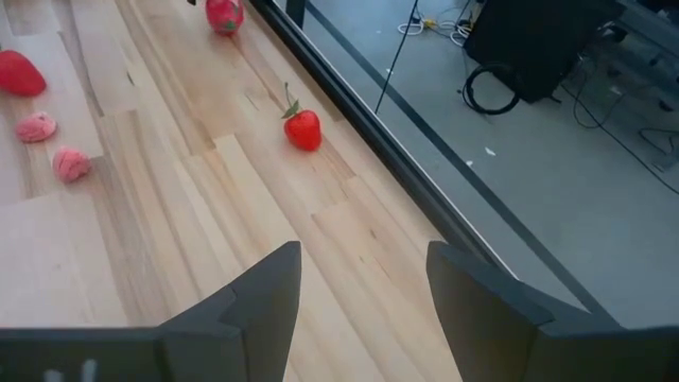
measured depth of pixel <589, 144> (meters):
1.99
pixel <573, 126> distance from viewpoint (meters):
2.06
measured depth of pixel <567, 84> (meters):
2.23
camera-to-pixel <312, 247> distance (meters):
0.31
